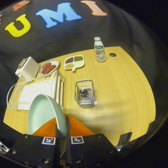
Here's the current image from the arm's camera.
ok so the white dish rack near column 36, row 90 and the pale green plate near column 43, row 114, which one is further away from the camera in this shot the white dish rack
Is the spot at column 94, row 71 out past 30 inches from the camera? no
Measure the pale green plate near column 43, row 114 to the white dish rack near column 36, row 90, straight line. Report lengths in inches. approximately 13.4 inches
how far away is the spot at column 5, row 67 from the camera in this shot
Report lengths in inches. approximately 23.1 inches
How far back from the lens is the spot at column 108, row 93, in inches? approximately 13.6 inches
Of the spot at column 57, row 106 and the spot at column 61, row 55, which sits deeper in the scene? the spot at column 61, row 55
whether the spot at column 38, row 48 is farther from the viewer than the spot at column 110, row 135 yes
